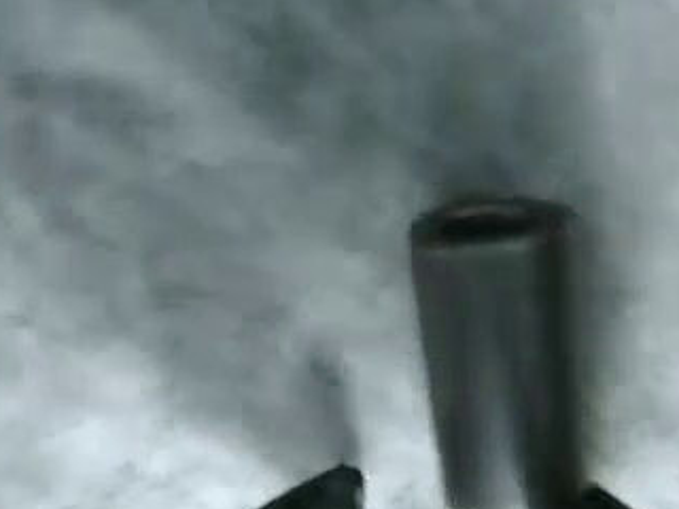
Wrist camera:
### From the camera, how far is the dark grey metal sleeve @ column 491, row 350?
about 10.0 cm

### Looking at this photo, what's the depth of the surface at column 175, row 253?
about 11.7 cm

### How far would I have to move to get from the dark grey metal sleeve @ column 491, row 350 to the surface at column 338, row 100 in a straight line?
about 3.3 cm

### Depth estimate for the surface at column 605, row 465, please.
about 12.1 cm

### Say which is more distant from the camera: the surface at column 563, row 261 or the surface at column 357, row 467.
the surface at column 357, row 467

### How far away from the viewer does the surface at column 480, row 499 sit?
about 11.0 cm

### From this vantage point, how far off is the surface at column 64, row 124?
about 11.3 cm

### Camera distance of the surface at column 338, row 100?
about 11.0 cm

